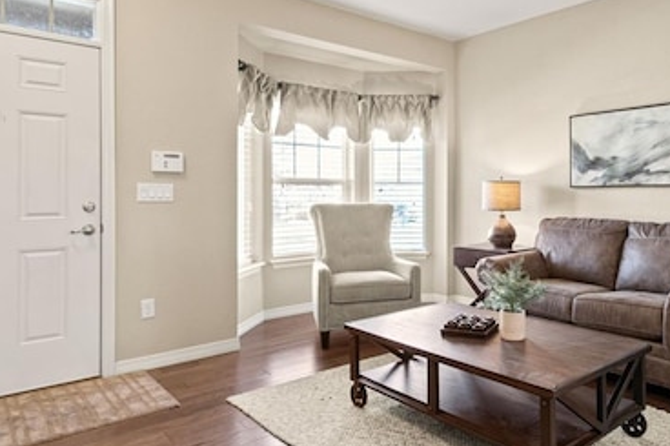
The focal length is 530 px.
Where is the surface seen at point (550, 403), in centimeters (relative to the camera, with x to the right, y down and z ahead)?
(80, 66, 191)

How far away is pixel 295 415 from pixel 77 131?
7.00 feet

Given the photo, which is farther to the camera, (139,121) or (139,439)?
(139,121)

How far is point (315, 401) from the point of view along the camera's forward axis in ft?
10.1

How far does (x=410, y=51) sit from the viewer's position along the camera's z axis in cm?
499

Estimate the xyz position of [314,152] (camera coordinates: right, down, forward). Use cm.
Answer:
(-17, -71, 533)

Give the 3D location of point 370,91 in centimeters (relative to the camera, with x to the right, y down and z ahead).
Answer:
(39, -135, 541)

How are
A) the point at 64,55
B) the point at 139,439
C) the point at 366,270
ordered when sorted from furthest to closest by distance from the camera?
1. the point at 366,270
2. the point at 64,55
3. the point at 139,439

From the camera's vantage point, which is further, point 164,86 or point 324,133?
point 324,133

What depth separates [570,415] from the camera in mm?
2263

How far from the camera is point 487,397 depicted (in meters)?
2.51

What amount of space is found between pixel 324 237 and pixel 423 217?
4.54 feet

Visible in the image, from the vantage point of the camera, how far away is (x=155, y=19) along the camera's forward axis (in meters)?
3.71

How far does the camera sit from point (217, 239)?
4.07 meters

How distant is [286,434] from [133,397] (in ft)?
3.53

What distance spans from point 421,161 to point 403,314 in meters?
2.70

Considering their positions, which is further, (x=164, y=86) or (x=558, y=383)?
(x=164, y=86)

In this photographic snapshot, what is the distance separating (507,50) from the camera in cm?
471

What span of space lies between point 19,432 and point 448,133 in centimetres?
398

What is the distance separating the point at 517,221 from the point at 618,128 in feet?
4.20

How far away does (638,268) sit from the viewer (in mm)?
3340

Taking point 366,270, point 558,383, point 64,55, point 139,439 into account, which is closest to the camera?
point 558,383

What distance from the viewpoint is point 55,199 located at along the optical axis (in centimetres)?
351
